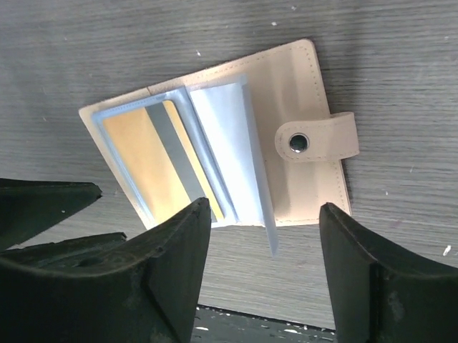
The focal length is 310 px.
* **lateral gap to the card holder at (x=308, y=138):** 0.9 inches to the right
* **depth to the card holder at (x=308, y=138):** 6.7 inches
